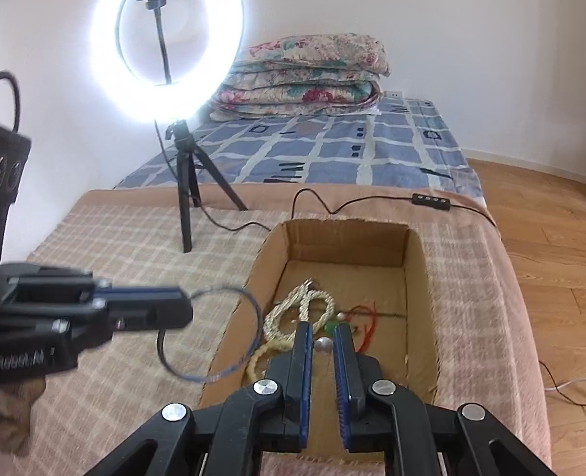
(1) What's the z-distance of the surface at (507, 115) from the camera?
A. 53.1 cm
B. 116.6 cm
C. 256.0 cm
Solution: B.
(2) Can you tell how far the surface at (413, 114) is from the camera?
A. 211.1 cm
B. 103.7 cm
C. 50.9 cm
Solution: B.
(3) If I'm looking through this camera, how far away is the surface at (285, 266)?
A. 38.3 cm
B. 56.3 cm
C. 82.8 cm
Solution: A.
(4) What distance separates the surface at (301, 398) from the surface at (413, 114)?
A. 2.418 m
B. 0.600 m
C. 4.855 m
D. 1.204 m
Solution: D.
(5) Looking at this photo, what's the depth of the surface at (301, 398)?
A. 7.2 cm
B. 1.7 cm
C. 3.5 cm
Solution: A.
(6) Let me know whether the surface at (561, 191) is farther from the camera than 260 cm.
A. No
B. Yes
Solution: A.
